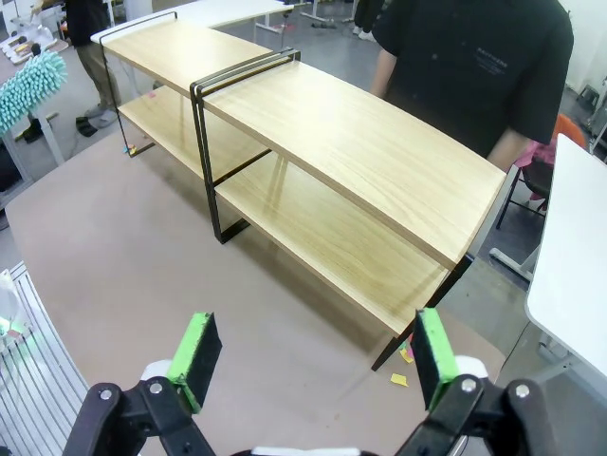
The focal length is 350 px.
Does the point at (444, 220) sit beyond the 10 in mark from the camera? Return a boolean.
true
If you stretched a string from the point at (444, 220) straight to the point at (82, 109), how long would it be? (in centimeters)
245
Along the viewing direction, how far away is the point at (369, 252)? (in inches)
20
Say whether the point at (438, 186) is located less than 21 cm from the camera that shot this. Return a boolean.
false
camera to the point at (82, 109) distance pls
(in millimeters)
1940
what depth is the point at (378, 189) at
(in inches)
14
